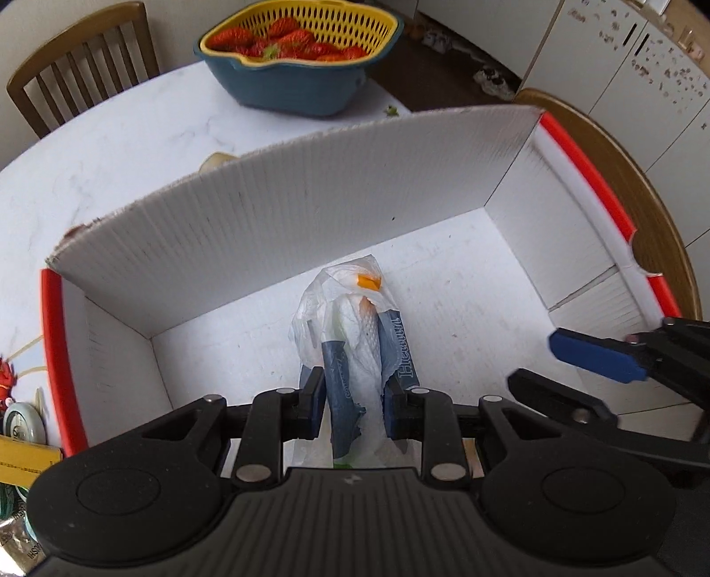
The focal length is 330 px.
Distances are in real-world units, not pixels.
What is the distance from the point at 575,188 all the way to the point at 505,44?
1973 mm

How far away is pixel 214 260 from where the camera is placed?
16.3cm

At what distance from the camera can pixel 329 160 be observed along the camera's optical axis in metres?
0.142

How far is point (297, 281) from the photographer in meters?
0.220

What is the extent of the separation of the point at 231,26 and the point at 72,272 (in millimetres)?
293

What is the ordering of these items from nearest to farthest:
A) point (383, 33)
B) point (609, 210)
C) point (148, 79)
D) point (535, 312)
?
1. point (609, 210)
2. point (535, 312)
3. point (383, 33)
4. point (148, 79)

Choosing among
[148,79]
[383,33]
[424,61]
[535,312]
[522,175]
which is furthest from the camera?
[424,61]

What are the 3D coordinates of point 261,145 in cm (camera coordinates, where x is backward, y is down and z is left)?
(-26.6, -13.3, 8.0)

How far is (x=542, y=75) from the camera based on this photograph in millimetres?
1265

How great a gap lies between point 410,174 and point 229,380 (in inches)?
6.42

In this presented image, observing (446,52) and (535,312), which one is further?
(446,52)

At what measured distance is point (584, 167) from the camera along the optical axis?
149mm

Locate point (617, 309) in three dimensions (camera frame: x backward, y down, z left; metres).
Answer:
(-0.161, 0.009, -0.169)

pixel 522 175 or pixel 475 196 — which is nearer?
pixel 522 175

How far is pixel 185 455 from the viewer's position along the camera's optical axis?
61 mm

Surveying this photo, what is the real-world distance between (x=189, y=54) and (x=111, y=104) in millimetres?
761

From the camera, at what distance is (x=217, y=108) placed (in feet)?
0.929

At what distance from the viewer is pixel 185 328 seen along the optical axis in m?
0.200

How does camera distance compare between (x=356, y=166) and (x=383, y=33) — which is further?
(x=383, y=33)

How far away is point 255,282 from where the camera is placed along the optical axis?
8.03 inches

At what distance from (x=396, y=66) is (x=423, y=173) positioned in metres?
1.924

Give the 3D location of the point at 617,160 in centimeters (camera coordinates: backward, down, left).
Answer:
(-30.2, -17.7, -34.6)

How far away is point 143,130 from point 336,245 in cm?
25.8
